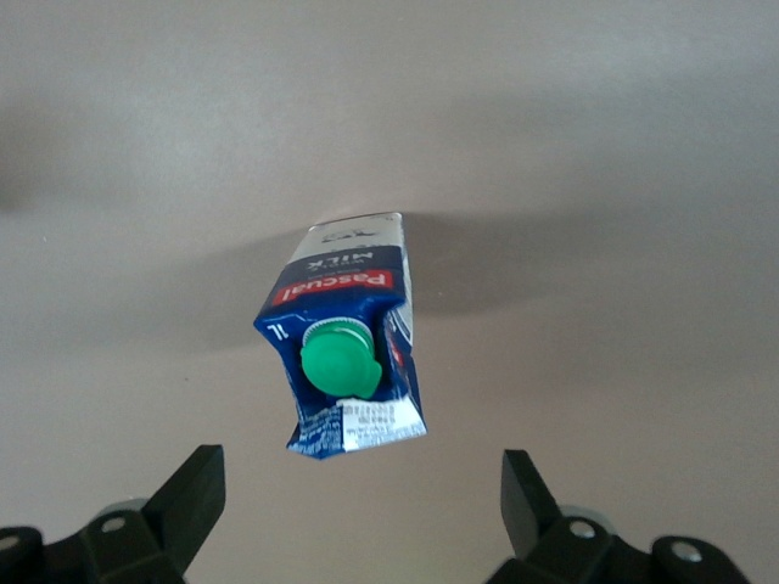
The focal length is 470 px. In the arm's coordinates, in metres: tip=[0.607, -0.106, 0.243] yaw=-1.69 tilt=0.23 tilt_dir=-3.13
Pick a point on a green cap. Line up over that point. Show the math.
Green cap: at (342, 368)
Going straight down, the gripper lands at: (366, 406)
Gap right in the image ≈ -0.009 m
Gap up in the image ≈ 0.020 m
Image right, in the arm's axes = (cos(yaw), sin(yaw)) = (cos(-1.69), sin(-1.69)) = (-0.119, -0.993)
Image up, in the arm's axes = (-sin(yaw), cos(yaw)) = (0.993, -0.119)
Move = gap right × image right + gap up × image up = -0.009 × (-0.119, -0.993) + 0.020 × (0.993, -0.119) = (0.021, 0.007) m
Target = tip + move = (0.607, -0.106) + (0.021, 0.007) = (0.628, -0.099) m
Distance to move = √(0.021² + 0.007²) = 0.022 m
Lined up before the move (within 0.02 m)? 0.022 ≥ 0.02, so no
